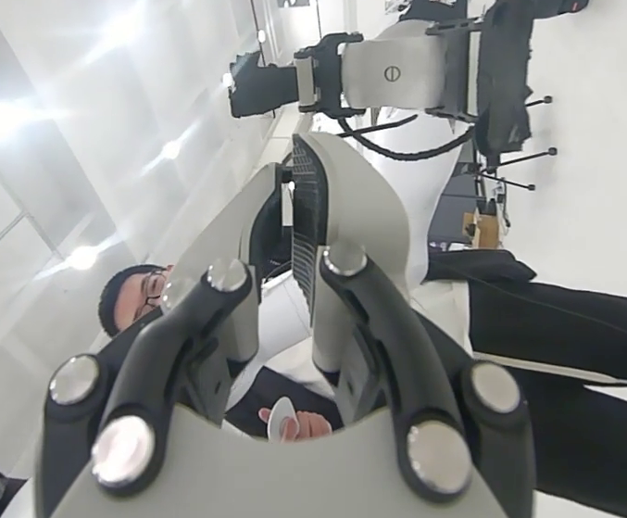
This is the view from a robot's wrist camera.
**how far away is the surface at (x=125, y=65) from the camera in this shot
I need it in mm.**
3722 mm

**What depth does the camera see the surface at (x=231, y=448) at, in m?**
0.067 m

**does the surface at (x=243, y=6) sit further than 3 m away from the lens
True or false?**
True

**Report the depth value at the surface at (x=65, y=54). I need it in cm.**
313.9 cm

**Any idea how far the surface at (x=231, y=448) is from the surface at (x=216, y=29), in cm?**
577.2 cm

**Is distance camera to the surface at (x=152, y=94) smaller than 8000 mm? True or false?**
True

